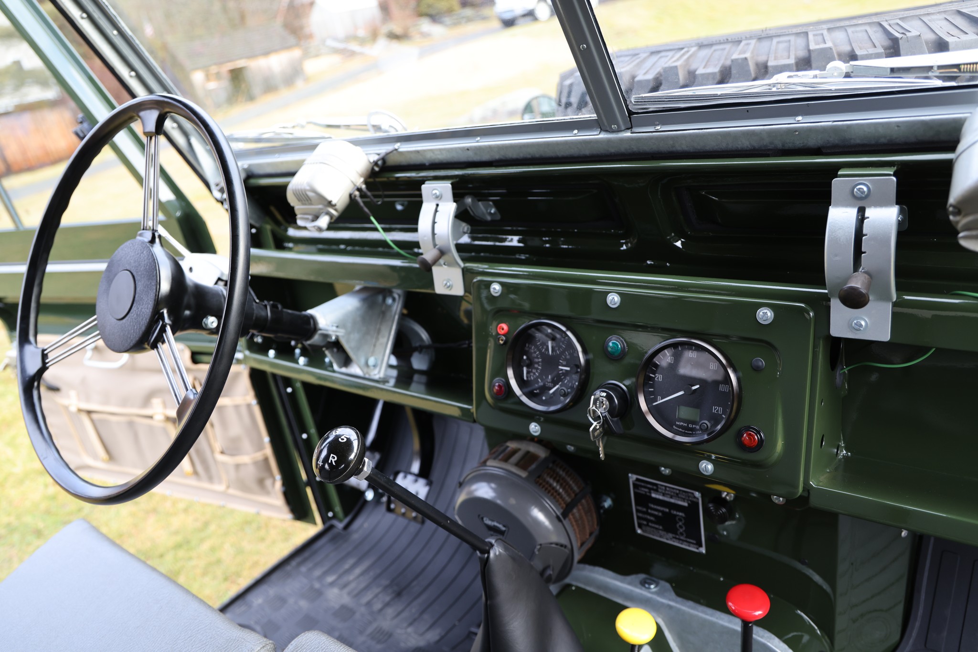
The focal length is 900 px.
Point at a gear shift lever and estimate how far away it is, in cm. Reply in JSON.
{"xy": [356, 465], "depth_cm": 75.9}
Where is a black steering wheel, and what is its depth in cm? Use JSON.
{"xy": [137, 297], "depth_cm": 90.1}
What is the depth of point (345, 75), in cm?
111.9
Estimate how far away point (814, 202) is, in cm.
85.7
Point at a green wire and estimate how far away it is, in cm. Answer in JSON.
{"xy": [891, 365], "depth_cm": 87.4}
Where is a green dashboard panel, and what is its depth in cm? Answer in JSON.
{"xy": [643, 333], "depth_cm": 92.3}
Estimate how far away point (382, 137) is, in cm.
111.2
